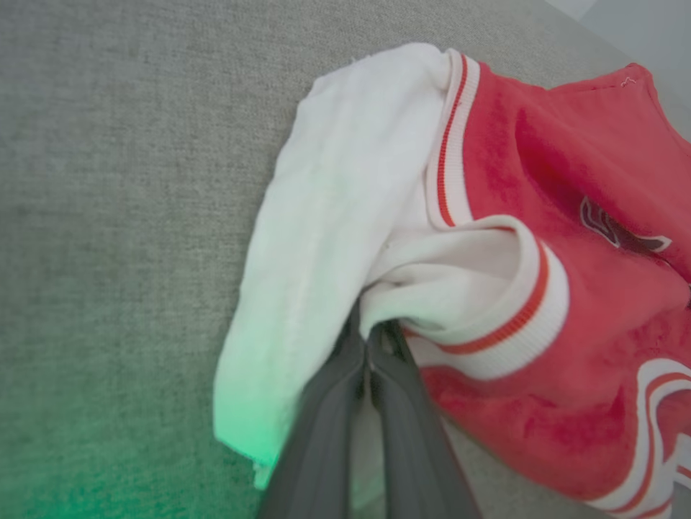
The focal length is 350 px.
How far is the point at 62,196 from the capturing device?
3.82 inches

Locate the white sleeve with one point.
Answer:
(337, 202)

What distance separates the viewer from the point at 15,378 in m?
0.082

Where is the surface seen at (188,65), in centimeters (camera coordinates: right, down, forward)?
(-5.5, -6.9, 12.6)

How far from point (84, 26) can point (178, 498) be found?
14.7cm

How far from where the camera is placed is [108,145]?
10.6 centimetres

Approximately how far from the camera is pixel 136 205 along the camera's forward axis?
102mm

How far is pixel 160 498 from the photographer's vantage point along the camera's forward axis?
8.2 cm

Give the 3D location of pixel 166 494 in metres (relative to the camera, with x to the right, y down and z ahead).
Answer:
(-0.040, 0.053, 0.083)

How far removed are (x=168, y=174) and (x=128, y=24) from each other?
6.6 cm

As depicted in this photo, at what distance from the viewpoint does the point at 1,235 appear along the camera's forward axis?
0.090m

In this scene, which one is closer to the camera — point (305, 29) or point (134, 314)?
point (134, 314)

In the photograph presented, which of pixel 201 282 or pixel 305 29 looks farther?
pixel 305 29

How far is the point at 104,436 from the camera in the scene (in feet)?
0.273

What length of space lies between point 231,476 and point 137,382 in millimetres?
32

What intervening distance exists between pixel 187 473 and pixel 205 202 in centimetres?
7.1

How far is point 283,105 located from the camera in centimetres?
13.1
